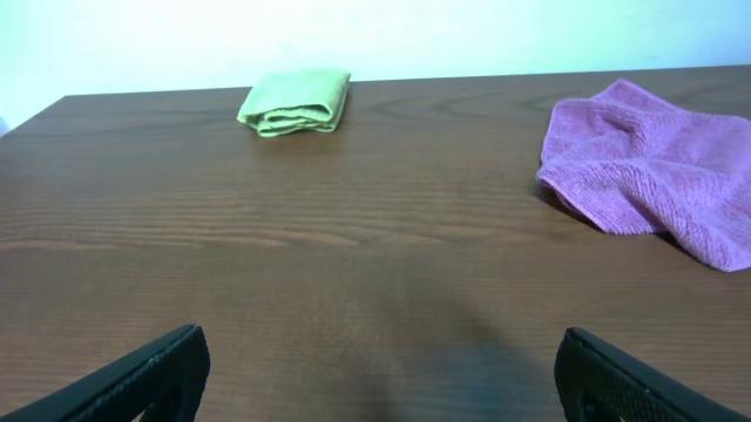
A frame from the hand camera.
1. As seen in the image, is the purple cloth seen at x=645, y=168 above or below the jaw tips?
above
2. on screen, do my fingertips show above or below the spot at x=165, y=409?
above
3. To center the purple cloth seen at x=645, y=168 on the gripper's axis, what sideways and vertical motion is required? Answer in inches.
9.1 in to the right, 1.5 in down
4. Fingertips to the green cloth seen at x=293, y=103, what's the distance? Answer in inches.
15.9 in
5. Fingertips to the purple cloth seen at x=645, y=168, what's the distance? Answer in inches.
13.1 in
